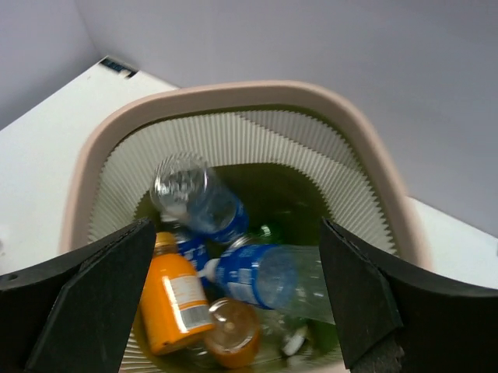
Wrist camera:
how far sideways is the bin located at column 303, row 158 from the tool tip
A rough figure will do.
Right by 3 in.
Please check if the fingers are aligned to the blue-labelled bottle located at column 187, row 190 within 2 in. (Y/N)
N.
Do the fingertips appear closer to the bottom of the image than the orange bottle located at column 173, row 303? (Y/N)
N.
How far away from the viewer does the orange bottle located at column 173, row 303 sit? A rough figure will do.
11 in.
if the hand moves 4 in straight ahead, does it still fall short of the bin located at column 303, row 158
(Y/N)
Y.
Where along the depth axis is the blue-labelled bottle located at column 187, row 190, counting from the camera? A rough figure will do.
13 in.
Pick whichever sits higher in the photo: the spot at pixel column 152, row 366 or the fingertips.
The fingertips.
